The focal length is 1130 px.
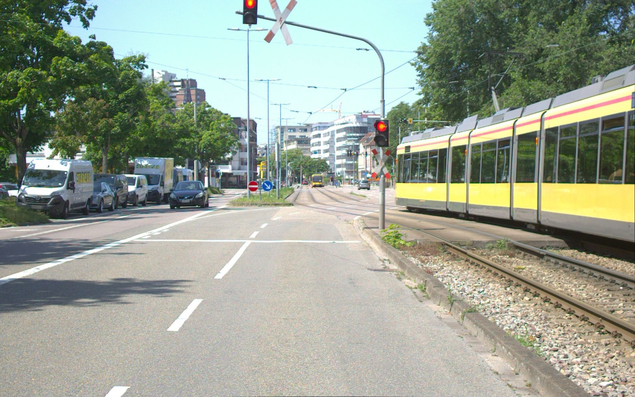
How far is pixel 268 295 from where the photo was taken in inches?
593

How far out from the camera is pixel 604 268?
64.6 ft

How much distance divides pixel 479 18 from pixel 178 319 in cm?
6180

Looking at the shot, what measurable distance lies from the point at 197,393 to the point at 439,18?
7110 cm

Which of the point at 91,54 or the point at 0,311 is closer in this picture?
the point at 0,311

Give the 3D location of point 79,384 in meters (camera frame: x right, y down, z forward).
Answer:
(-1.74, 1.39, 8.34)

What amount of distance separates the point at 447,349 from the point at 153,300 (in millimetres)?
4930

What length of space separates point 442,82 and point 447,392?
6866cm

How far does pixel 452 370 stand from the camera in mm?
9244

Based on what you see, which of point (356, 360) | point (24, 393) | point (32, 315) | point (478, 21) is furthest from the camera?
point (478, 21)

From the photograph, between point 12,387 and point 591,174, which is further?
point 591,174

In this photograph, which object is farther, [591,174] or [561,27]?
[561,27]

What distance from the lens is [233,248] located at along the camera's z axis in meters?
24.7

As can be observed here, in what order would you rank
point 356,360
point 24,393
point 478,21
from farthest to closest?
point 478,21 > point 356,360 > point 24,393

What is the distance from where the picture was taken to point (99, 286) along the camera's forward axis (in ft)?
52.0

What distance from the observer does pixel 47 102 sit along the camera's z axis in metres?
55.7

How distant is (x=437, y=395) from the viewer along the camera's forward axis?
8.25 metres

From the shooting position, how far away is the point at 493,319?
1242 cm

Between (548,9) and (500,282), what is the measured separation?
5619 centimetres

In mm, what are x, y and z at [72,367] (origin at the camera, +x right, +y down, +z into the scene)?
(-1951, 1383, 9119)

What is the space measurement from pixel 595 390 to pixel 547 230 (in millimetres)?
19565

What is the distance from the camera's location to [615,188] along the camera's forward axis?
69.1 ft

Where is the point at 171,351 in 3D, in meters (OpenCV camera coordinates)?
(-1.27, 1.38, 10.00)
